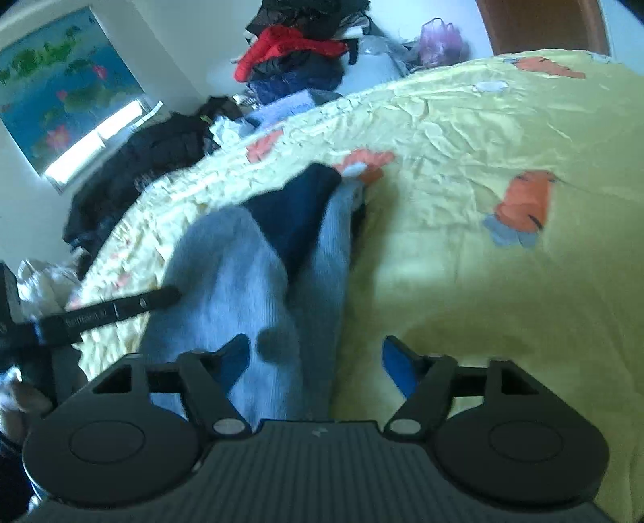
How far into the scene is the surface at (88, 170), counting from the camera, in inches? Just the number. 67.3
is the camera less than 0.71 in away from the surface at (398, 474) no
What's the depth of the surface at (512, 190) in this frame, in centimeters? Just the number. 19.1
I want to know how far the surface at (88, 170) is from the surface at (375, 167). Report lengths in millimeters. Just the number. 2392
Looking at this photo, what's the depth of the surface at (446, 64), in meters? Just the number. 1.422
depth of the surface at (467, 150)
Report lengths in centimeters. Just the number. 25.7
